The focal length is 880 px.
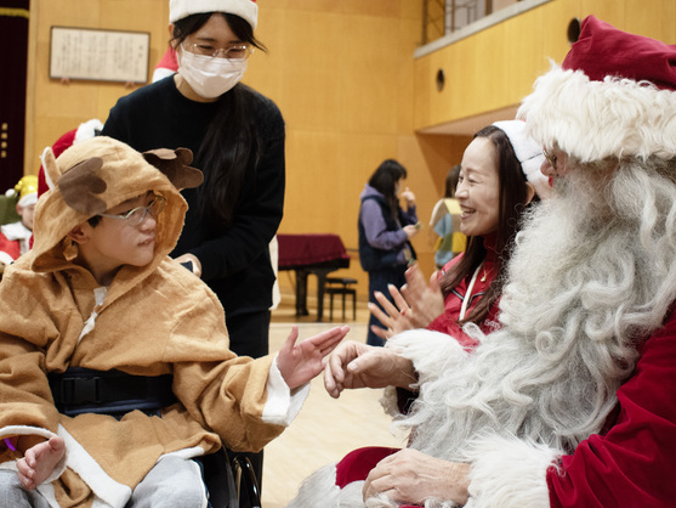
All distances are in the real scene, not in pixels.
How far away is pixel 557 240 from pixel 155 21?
33.7 ft

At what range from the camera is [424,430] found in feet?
5.26

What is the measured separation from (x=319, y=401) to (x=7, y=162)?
8.70 m

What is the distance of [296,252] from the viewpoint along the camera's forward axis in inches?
392

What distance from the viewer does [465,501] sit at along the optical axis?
140 centimetres

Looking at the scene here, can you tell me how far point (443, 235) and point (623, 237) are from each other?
4.15m

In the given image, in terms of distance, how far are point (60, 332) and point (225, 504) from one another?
0.48m

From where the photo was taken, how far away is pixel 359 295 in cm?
1187

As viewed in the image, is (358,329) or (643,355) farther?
(358,329)

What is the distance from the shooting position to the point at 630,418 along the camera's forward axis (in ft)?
4.16

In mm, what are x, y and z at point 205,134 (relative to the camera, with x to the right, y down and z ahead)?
(-339, -307, 2266)

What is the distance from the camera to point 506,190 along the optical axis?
206cm

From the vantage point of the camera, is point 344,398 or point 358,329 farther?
point 358,329

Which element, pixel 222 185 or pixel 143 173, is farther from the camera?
pixel 222 185

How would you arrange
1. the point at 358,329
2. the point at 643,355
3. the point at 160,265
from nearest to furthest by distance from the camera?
the point at 643,355
the point at 160,265
the point at 358,329

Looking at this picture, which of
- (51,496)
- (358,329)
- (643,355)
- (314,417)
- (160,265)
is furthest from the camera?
(358,329)

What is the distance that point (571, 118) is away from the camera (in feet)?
4.59

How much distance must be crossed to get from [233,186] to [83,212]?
598 millimetres

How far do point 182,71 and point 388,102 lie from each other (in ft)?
32.5

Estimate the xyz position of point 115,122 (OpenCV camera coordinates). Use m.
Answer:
(-0.57, -0.34, 2.27)

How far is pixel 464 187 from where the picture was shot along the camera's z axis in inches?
82.1

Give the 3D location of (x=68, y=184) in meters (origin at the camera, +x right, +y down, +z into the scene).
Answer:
(-0.51, -0.13, 1.68)

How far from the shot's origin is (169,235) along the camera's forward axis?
1.91 meters
